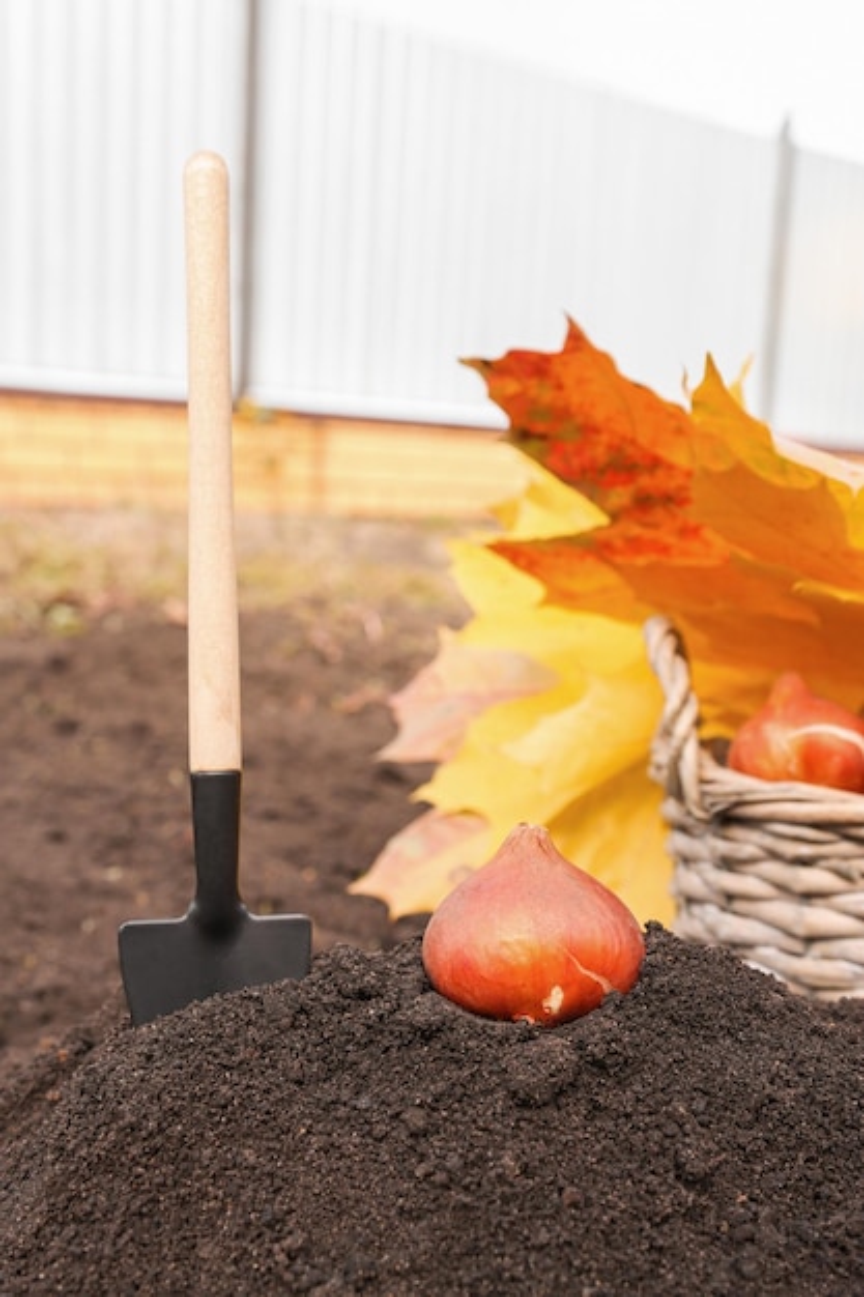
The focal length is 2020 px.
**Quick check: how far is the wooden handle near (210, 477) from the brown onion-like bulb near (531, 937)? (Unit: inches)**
5

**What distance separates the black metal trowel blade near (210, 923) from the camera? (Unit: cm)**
42

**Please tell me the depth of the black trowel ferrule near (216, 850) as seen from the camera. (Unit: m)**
0.42

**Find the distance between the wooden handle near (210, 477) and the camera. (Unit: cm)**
41

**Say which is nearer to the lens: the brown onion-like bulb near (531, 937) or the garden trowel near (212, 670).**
brown onion-like bulb

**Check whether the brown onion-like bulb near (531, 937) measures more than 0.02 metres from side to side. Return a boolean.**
true

